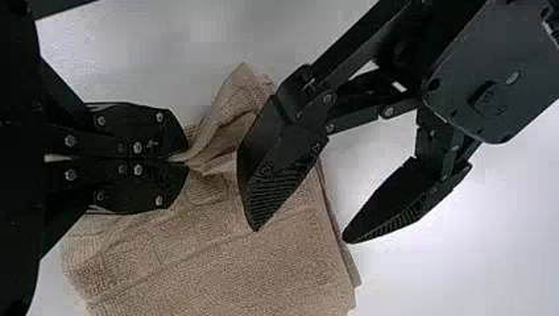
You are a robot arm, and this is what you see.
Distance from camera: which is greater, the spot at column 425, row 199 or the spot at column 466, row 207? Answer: spot at column 466, row 207
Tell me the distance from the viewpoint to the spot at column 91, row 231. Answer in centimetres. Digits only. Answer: 19.1
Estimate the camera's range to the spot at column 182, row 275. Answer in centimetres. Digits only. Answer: 21.0
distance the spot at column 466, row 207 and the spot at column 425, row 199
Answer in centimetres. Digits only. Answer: 16.5
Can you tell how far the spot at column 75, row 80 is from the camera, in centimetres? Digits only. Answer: 18.5
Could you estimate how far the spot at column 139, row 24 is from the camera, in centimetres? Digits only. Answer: 18.8
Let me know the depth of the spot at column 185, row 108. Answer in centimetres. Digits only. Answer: 20.8
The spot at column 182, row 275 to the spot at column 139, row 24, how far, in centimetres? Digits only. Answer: 17.9
